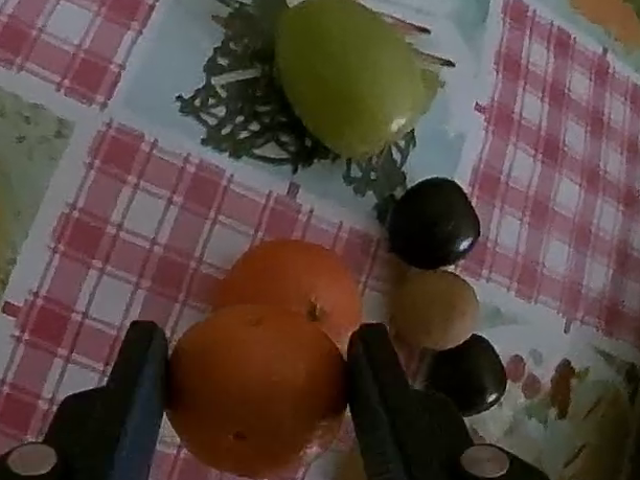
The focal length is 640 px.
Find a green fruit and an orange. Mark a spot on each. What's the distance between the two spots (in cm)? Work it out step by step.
Green fruit: at (351, 77), depth ≈ 17.4 cm
Orange: at (258, 389), depth ≈ 10.6 cm
Gap in the image plane ≈ 6.8 cm
Depth gap = 17.4 − 10.6 = 6.8 cm
Straight-line distance = √(gap in the image plane² + depth gap²) = √(6.8² + 6.8²) = 9.6 cm
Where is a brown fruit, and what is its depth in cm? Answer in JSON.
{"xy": [433, 309], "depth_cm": 17.9}
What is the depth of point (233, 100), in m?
0.196
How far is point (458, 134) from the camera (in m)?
0.220
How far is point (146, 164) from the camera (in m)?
0.183
